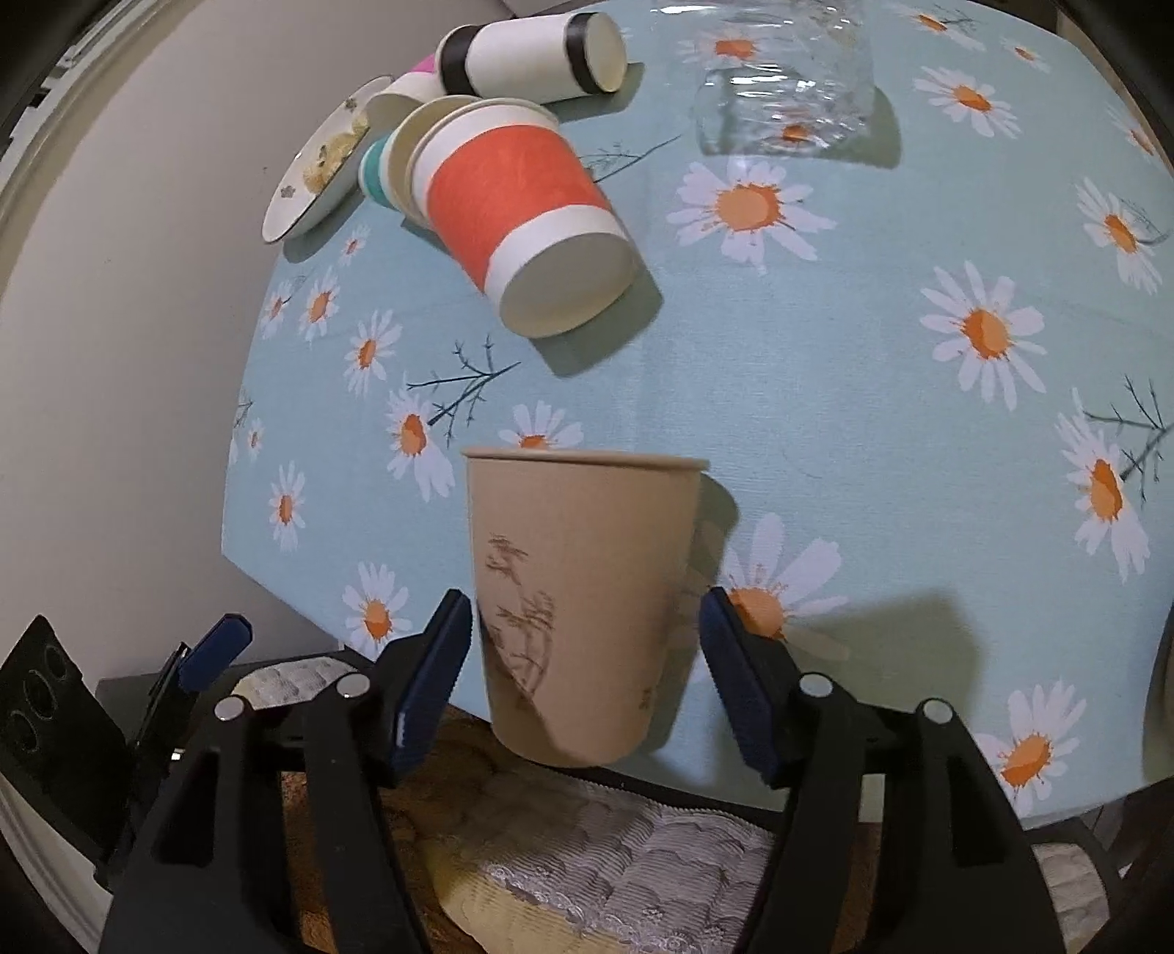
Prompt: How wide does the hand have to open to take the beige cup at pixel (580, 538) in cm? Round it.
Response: 5 cm

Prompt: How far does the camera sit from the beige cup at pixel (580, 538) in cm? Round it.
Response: 10 cm

